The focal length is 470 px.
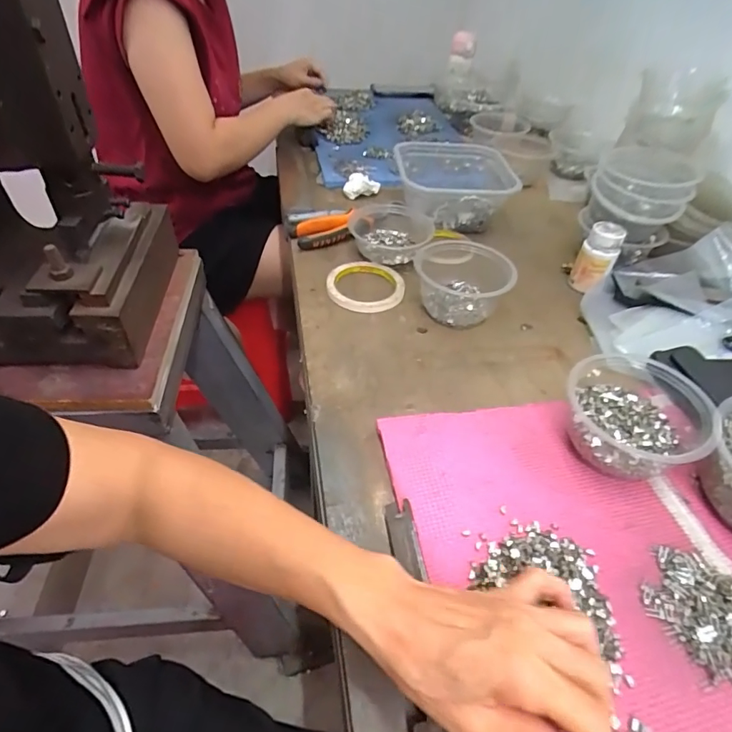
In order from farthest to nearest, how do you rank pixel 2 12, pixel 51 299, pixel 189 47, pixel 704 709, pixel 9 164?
1. pixel 189 47
2. pixel 51 299
3. pixel 9 164
4. pixel 2 12
5. pixel 704 709

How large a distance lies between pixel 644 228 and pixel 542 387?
27.9 cm

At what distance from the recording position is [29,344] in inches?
19.27

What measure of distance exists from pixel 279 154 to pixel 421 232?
1.100 feet

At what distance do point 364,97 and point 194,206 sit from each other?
0.493 metres

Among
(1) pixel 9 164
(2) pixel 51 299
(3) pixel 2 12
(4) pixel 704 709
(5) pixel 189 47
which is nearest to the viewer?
(4) pixel 704 709

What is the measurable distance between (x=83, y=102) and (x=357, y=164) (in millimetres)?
460

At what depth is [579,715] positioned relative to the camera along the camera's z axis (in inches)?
8.96

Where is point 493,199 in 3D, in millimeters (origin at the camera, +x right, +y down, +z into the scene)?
(181, -235, 665)

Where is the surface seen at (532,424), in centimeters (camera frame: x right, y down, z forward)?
(15.8, 5.6, 44.7)

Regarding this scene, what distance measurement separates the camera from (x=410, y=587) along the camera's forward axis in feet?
0.915

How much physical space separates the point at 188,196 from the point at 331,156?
0.269 meters

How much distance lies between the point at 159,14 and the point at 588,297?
69.3 centimetres

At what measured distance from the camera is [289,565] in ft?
0.941

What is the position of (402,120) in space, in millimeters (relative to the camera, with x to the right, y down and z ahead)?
(76, -505, 966)

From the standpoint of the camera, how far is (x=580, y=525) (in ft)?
1.227

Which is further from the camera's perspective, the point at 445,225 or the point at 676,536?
the point at 445,225

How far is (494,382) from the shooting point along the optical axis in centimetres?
49.1

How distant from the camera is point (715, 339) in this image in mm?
553

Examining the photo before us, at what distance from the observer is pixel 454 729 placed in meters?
0.241

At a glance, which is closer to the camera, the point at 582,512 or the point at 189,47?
the point at 582,512

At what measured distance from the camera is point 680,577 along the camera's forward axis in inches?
13.54

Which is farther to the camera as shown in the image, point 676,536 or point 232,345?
point 232,345
